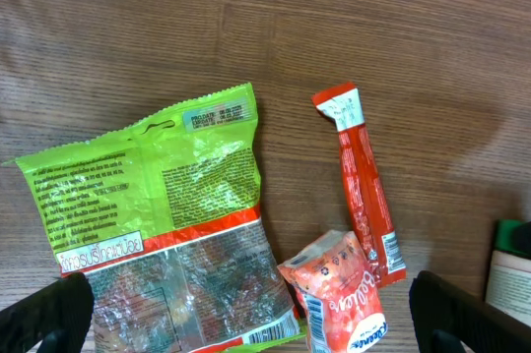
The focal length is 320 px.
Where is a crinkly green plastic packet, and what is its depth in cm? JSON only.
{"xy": [148, 176], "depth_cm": 19.2}
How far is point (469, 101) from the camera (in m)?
0.26
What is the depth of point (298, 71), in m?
0.23
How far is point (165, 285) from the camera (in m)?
0.18
